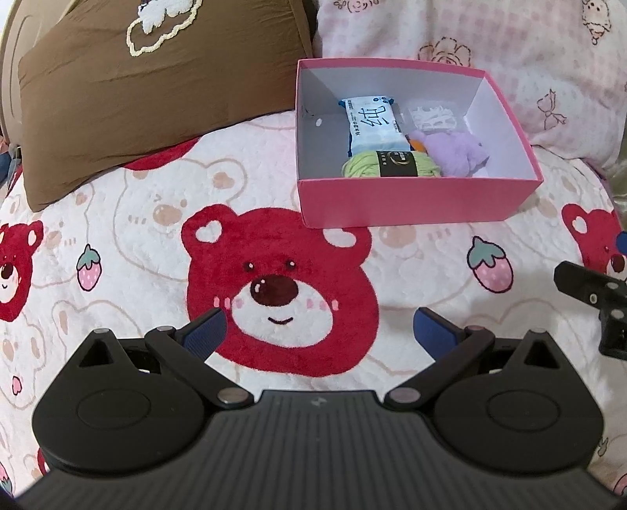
Q: For this image, determine the depth of the pink checked pillow at 529,67.
A: It's roughly 316 millimetres from the lens.
Q: Compute the depth of the pink box at 415,202 in camera coordinates.
A: That's 305 millimetres.
Q: Does the purple plush at 455,153 appear closer to the camera than the green yarn skein at 390,164 in this picture? Reply YES or NO.
A: NO.
Q: Measure the brown pillow at 157,90 to the pink checked pillow at 529,67, straight line.
A: Approximately 591 millimetres.
Q: What distance separates the blue tissue pack at 372,128 from the camera?
A: Roughly 363 millimetres from the viewpoint.
Q: Measure how far the blanket at 129,243 and pixel 129,121 are from each other.
A: Roughly 198 millimetres.
Q: Q: distance between the blue tissue pack at 372,128 and the green yarn skein at 390,164?
A: roughly 84 millimetres
Q: Say the depth of the brown pillow at 157,90.
A: Close to 352 millimetres.
